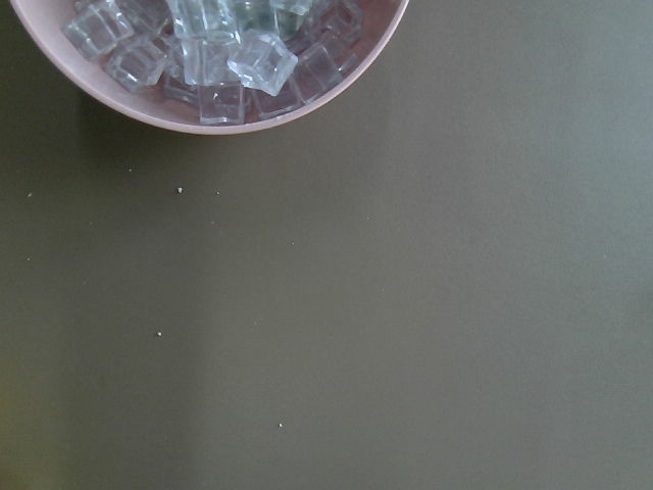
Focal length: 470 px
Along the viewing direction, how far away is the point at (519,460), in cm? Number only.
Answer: 34.5
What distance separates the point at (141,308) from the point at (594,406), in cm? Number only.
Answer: 33.2
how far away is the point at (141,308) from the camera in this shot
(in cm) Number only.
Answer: 32.2
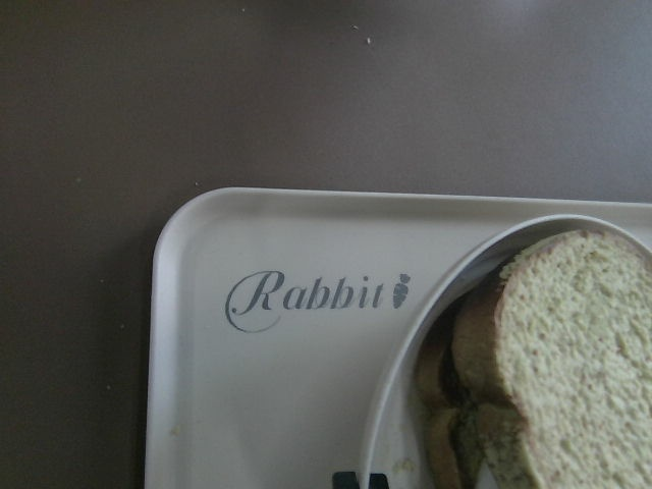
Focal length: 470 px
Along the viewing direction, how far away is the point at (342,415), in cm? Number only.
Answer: 20.9
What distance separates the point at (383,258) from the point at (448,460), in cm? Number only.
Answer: 9.7
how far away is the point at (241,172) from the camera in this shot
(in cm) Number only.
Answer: 22.6
